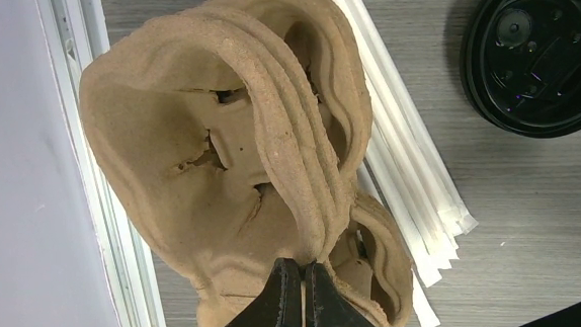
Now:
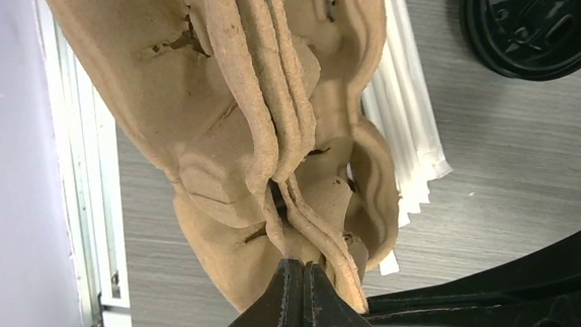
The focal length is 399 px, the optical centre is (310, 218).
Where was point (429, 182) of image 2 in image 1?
[456, 238]
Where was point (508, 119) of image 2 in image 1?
[531, 167]
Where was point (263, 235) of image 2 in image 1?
out of view
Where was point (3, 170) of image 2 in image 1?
[50, 271]
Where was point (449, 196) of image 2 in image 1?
[479, 249]
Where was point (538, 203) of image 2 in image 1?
[578, 245]
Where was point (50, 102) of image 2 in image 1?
[86, 198]
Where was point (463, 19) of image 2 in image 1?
[466, 85]
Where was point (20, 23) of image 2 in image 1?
[54, 137]
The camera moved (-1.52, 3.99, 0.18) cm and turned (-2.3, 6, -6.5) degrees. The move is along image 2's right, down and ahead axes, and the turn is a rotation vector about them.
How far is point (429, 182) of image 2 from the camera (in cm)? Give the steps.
In image 1: (456, 238)
Lens distortion: small
Without the rotation = (456, 238) rotated by (2.3, -6, 6.5) degrees = (408, 235)
Disparity in y = 235 - 182 = 53 px
Pixels from centre = 235 - 218 = 17 px
Depth = (focal length * move down - pixels from centre * move ahead) / disparity = (399 * 3.99 - 17 * 0.18) / 53 = (1592.01 - 3.06) / 53 = 1588.95 / 53 = 30.0 cm
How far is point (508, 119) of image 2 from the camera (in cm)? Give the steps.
In image 1: (531, 167)
Lens distortion: small
Without the rotation = (531, 167) rotated by (2.3, -6, 6.5) degrees = (485, 176)
Disparity in y = 176 - 119 = 57 px
Pixels from centre = 176 - 218 = -42 px
Depth = (focal length * move down - pixels from centre * move ahead) / disparity = (399 * 3.99 - (-42) * 0.18) / 57 = (1592.01 - (-7.56)) / 57 = 1599.57 / 57 = 28.1 cm
